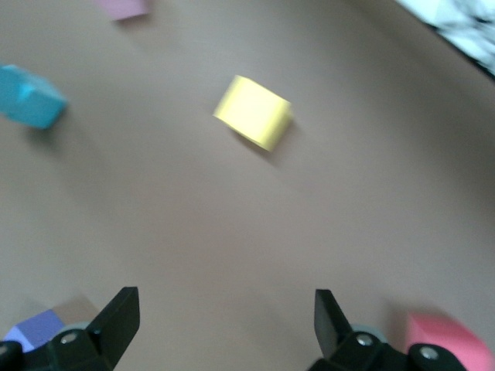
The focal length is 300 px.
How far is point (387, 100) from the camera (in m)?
0.393
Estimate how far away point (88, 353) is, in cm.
9.8
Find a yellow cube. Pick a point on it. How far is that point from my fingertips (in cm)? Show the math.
Where the fingertips would meet: at (229, 295), depth ~ 16.4 cm
Yellow cube: at (253, 113), depth ~ 35.4 cm
Ahead = object depth - fingertip depth = 35.4 - 16.4 = 19.0 cm
Right of the fingertips ~ 1.5 cm
Down from the fingertips ~ -14.7 cm
Total distance = sqrt(ahead**2 + right**2 + down**2) = sqrt(19.0**2 + 1.5**2 + (-14.7)**2) = 24.1 cm
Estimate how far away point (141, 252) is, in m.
0.458
